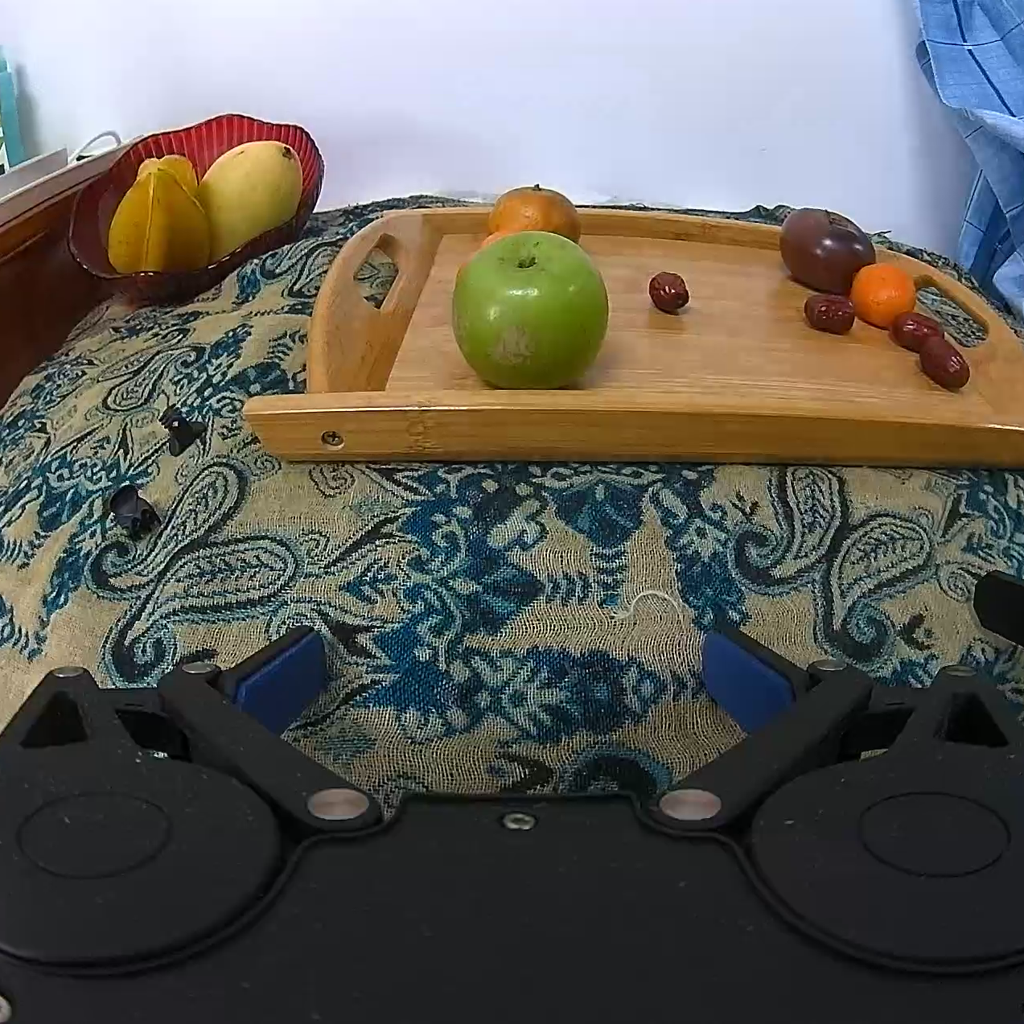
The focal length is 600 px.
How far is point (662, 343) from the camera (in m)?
0.261
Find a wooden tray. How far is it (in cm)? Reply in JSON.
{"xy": [682, 429], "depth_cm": 19.5}
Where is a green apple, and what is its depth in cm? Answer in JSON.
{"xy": [531, 309], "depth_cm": 19.4}
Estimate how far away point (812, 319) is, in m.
0.278
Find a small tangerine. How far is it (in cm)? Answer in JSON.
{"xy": [883, 294], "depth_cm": 27.8}
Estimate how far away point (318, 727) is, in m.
0.136
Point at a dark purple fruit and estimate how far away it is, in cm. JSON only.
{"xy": [827, 250], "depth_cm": 30.4}
